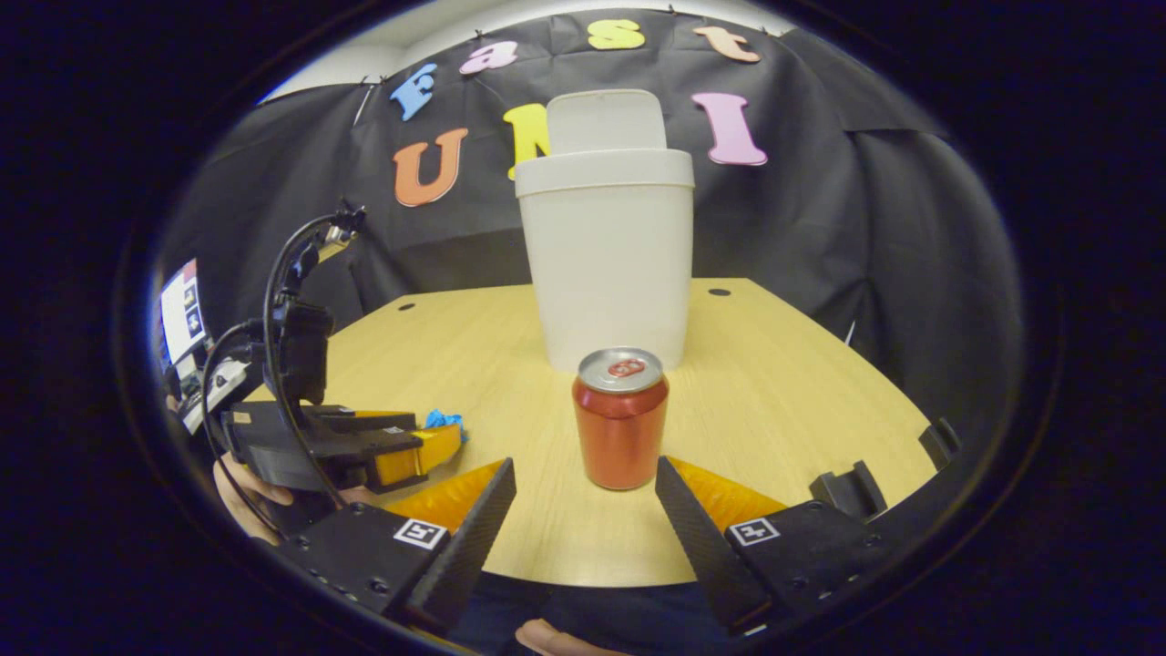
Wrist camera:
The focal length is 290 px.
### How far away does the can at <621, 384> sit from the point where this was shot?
about 7 in

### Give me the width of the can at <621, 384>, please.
about 2 in

